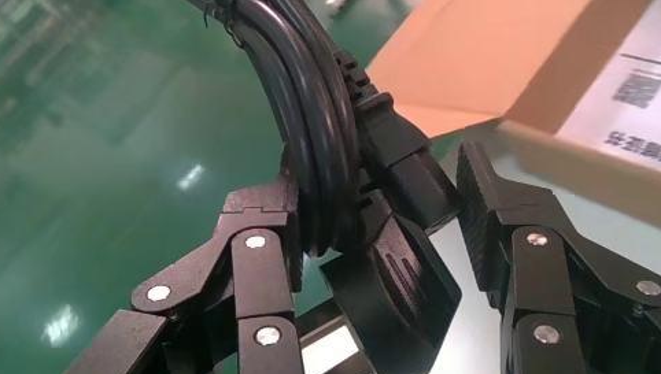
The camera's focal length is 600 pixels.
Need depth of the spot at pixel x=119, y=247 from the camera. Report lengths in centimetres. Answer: About 186.3 cm.
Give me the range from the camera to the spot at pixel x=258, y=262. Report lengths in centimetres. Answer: About 11.8 cm.
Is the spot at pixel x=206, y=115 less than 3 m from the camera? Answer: Yes.
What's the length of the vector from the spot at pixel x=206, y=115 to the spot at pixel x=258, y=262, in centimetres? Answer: About 206.8 cm.
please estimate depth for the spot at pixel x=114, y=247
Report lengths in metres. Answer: About 1.872 m.
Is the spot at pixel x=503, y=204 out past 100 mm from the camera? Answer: Yes.
